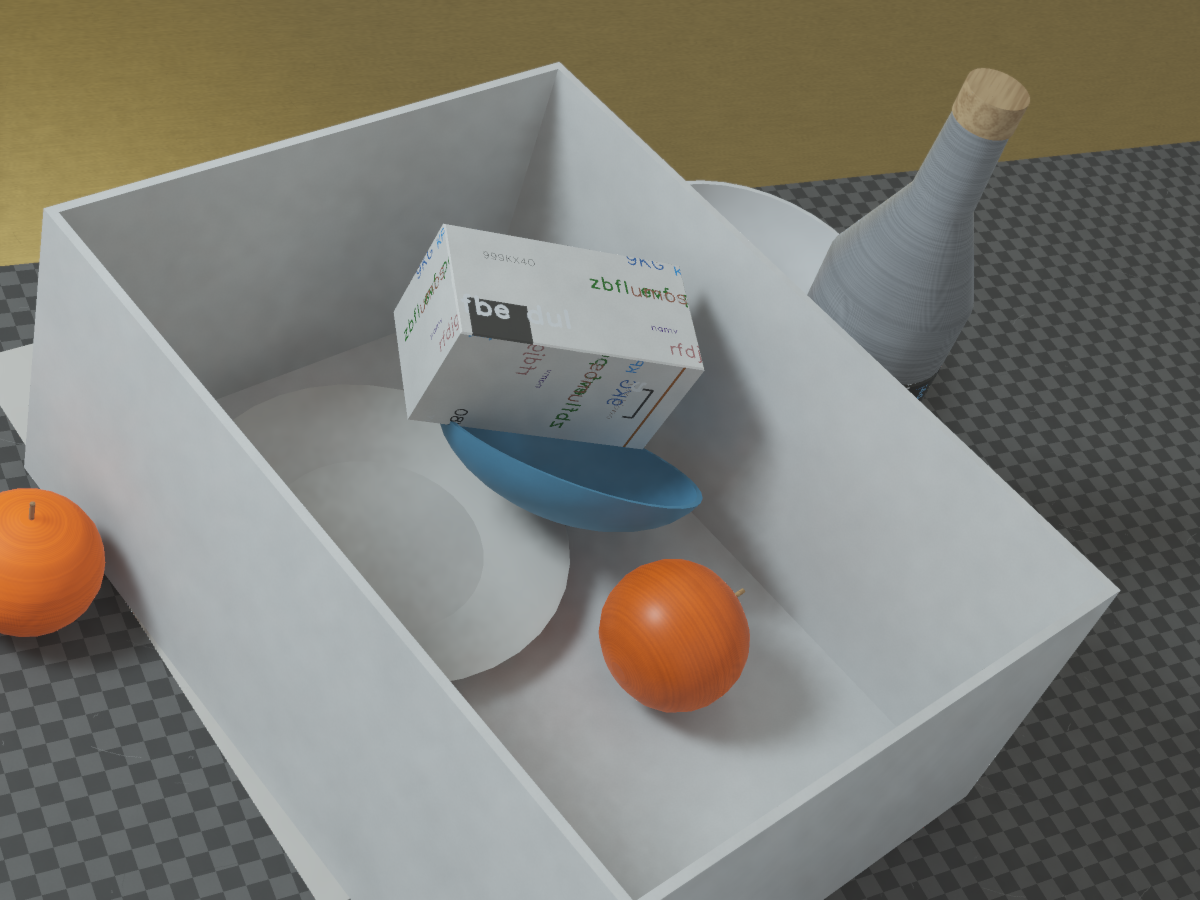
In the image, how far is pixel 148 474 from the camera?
82.0cm

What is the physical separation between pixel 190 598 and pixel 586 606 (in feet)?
0.71

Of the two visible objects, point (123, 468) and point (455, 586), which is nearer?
point (123, 468)

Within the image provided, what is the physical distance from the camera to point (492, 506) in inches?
38.43

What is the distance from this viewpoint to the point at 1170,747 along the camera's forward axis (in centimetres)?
100.7

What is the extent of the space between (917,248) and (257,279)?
0.33 m

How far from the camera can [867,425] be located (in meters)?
0.90

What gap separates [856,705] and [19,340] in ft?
1.56

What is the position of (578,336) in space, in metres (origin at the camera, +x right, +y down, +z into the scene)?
(-0.010, -0.053, 0.878)

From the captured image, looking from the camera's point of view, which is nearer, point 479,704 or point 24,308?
point 479,704

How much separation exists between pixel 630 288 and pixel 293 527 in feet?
0.81

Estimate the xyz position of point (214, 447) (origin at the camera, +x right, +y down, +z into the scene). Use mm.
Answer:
(-158, -1, 764)

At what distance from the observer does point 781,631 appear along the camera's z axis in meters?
0.98

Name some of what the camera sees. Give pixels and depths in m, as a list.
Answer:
- box (544,339): 0.867 m

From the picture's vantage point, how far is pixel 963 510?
875 mm

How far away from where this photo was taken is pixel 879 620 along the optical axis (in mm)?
943

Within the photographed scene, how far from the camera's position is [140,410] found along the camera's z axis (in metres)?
0.80
